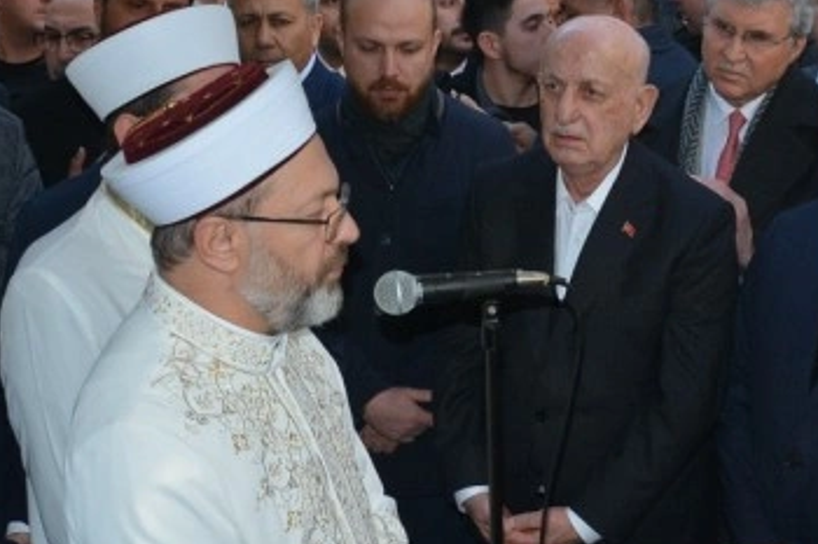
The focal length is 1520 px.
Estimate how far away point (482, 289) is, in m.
2.78
